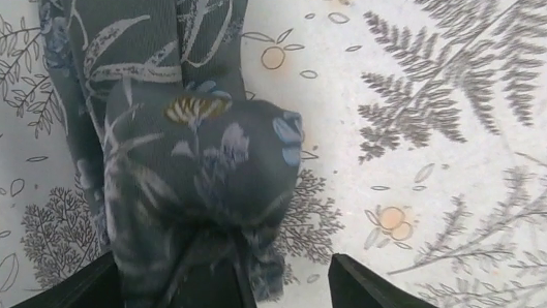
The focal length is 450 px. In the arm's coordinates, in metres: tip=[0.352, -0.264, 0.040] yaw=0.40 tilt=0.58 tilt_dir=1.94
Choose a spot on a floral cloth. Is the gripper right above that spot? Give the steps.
Floral cloth: pixel (184, 150)
Where the gripper would land: (230, 260)
Gap right in the picture: about -0.012 m
Gap up in the picture: about 0.040 m
Picture right, in the arm's axes = (cos(yaw), sin(yaw)) = (cos(0.40), sin(0.40)) = (0.921, 0.389)
Picture up, in the arm's axes = (-sin(yaw), cos(yaw)) = (-0.389, 0.921)
Move = gap right * picture right + gap up * picture up = -0.012 * (0.921, 0.389) + 0.040 * (-0.389, 0.921) = (-0.027, 0.032) m
Goal = tip + move = (0.352, -0.264) + (-0.027, 0.032) = (0.325, -0.232) m
Length of the move = sqrt((-0.027)^2 + 0.032^2) = 0.042 m
Lined up (within 0.02 m)? 0.042 >= 0.02, so no
